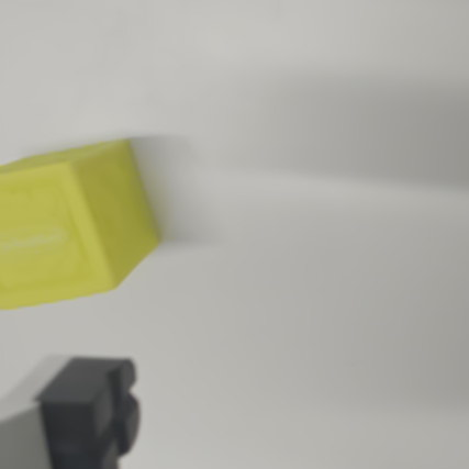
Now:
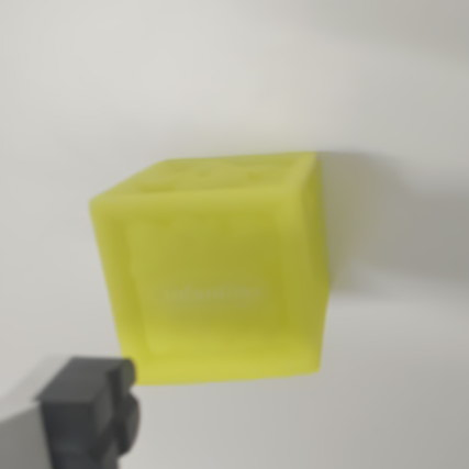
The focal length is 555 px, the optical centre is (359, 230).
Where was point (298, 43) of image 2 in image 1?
[98, 61]
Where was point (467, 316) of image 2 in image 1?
[266, 251]
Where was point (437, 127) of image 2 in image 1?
[212, 111]
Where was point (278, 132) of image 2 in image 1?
[98, 127]
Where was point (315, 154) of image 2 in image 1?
[126, 140]
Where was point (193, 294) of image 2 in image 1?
[18, 245]
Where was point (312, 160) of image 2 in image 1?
[118, 145]
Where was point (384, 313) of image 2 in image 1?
[205, 255]
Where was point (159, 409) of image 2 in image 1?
[55, 346]
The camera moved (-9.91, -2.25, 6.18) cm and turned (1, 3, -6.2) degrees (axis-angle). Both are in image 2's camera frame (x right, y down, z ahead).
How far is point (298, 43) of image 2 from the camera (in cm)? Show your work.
In image 1: (98, 61)
Lens distortion: small
Corrected for the turn = (98, 61) rotated by (-1, -3, 6.2) degrees = (83, 38)
Parallax in x = 83 - 298 = -215 px
Pixels from centre = 83 - 359 = -276 px
Depth = (focal length × move right - pixels from centre × move ahead) / parallax = (555 × (-9.91) - (-276) × 6.18) / (-215) = (-5500.05 - (-1705.68)) / (-215) = -3794.37 / (-215) = 17.6 cm
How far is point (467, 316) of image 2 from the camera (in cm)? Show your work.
In image 1: (266, 251)
Lens distortion: small
Corrected for the turn = (266, 251) rotated by (-1, -3, 6.2) degrees = (234, 249)
Parallax in x = 234 - 467 = -233 px
Pixels from centre = 234 - 359 = -125 px
Depth = (focal length × move right - pixels from centre × move ahead) / parallax = (555 × (-9.91) - (-125) × 6.18) / (-233) = (-5500.05 - (-772.5)) / (-233) = -4727.55 / (-233) = 20.3 cm
